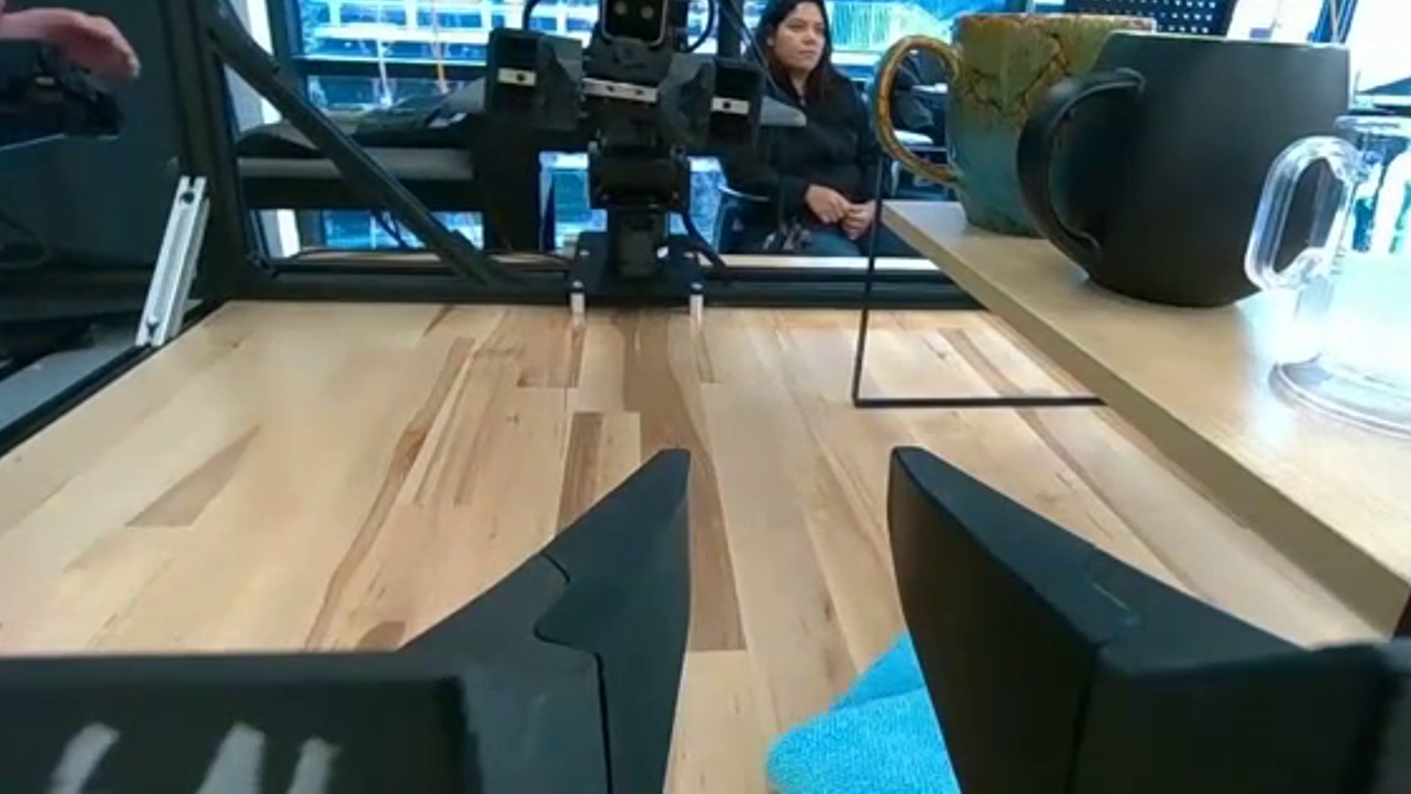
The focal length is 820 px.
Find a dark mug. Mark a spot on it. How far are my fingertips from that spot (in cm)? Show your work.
Where the fingertips would meet: pixel (802, 478), depth ~ 10.9 cm
Dark mug: pixel (1193, 104), depth ~ 30.5 cm
Forward = object depth - fingertip depth = 30.5 - 10.9 = 19.6 cm
Right of the fingertips ~ 16.7 cm
Down from the fingertips ~ -10.8 cm
Total distance = sqrt(forward**2 + right**2 + down**2) = sqrt(19.6**2 + 16.7**2 + (-10.8)**2) = 27.9 cm
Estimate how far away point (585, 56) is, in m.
0.552
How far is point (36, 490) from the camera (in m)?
0.435
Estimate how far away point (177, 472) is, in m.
0.459
